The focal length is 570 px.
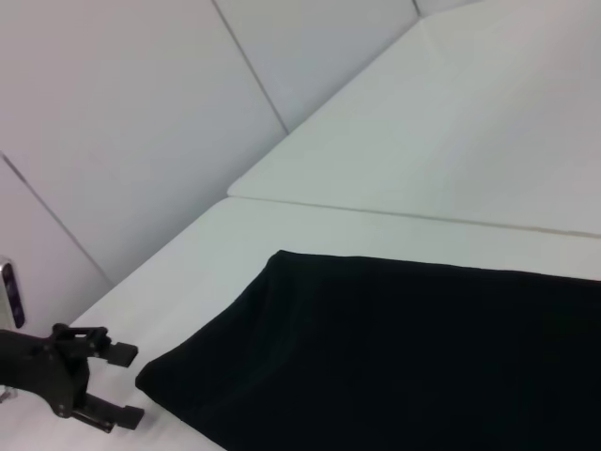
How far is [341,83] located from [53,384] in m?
0.77

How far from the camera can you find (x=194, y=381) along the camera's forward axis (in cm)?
53.9

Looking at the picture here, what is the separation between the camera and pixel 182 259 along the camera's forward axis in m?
0.79

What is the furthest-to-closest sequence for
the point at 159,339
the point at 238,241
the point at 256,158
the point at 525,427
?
1. the point at 256,158
2. the point at 238,241
3. the point at 159,339
4. the point at 525,427

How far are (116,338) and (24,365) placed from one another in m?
0.18

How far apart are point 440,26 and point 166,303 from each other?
28.65 inches

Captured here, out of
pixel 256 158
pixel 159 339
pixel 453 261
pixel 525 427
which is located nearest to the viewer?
pixel 525 427

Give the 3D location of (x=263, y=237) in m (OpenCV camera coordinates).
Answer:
(-0.055, 0.013, 0.722)

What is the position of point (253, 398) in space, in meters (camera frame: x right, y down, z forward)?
(-0.045, 0.144, 0.479)

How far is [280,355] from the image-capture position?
1.668 ft

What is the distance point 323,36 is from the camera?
1.05 m

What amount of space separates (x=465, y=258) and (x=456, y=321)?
0.08 meters

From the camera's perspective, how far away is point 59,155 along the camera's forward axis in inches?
32.13

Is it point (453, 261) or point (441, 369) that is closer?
point (441, 369)

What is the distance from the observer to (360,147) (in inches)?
31.68

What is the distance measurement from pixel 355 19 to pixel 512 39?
332 mm

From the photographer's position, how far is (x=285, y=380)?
0.48 metres

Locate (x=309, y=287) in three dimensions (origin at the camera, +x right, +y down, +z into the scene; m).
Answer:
(0.003, 0.061, 0.571)

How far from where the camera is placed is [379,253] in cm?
57.0

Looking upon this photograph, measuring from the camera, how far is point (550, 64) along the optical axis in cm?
72.3

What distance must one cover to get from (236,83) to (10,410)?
1.922 feet

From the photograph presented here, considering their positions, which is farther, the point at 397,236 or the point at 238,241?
the point at 238,241

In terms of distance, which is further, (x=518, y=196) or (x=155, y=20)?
(x=155, y=20)
